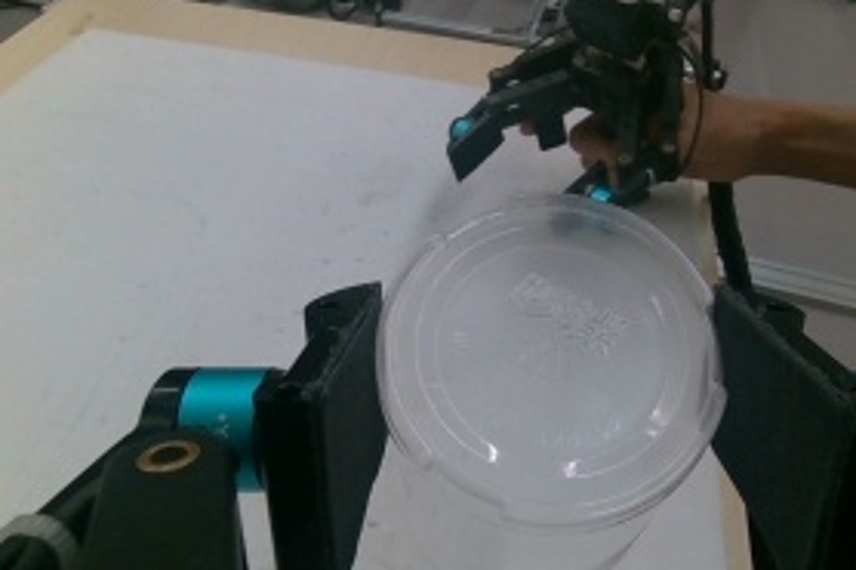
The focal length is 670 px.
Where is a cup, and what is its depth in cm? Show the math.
Position in the image: (549, 331)
Edge pixels: (385, 418), (721, 377)
Apparent span = sqrt((721 - 385)^2 + (418 - 377)^2) = 338 px
Actual span: about 5.0 cm
Distance = focal length * actual span / apparent span = 670 * 5.0 / 338 = 9.9 cm
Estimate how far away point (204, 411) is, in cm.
8.2
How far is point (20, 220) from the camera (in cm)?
39.8
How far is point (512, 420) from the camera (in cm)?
9.6
